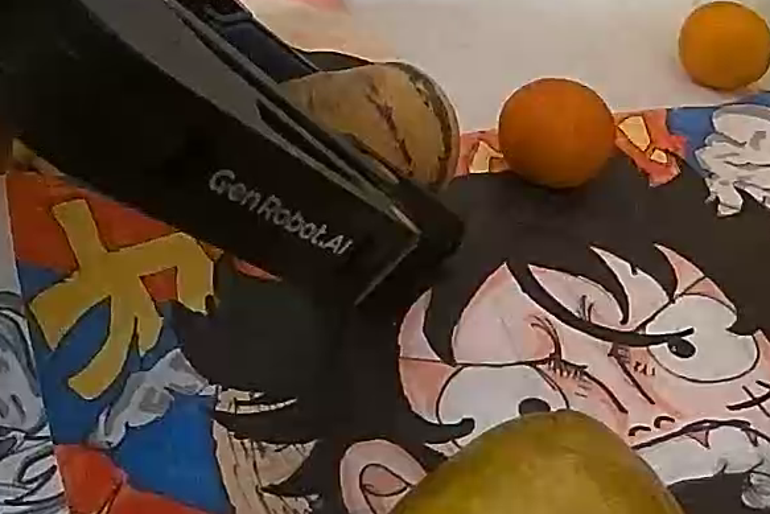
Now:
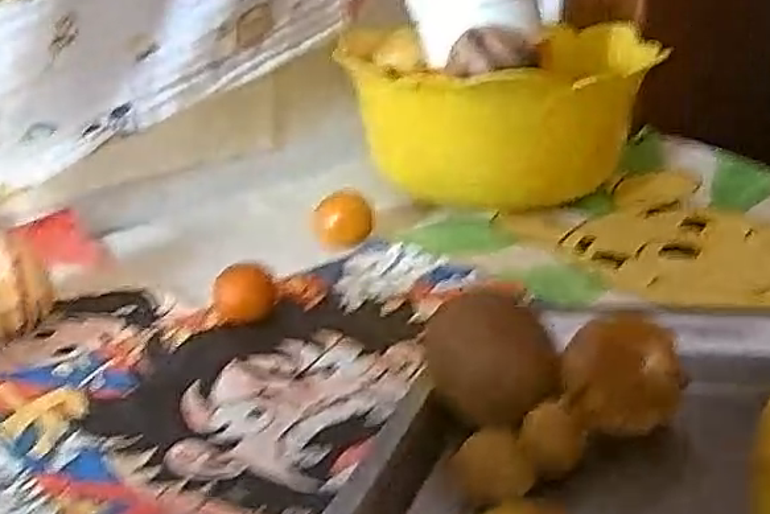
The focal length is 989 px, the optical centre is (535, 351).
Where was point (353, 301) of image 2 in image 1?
[727, 195]
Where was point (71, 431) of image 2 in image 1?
[171, 342]
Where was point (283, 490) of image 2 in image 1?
out of view
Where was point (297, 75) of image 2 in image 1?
out of view
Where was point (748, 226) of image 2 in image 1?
out of view
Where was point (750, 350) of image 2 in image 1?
out of view
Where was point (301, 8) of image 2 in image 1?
out of view
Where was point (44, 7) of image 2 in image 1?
out of view
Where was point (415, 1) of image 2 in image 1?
out of view
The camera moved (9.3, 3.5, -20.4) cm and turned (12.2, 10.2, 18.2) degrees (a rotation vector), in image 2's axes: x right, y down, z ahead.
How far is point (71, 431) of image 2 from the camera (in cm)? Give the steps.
In image 1: (171, 342)
Lens distortion: too large to triangulate
Estimated depth ≈ 38.4 cm
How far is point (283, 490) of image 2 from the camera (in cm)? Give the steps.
In image 1: out of view, so can't triangulate
Estimated depth ≈ 35.9 cm
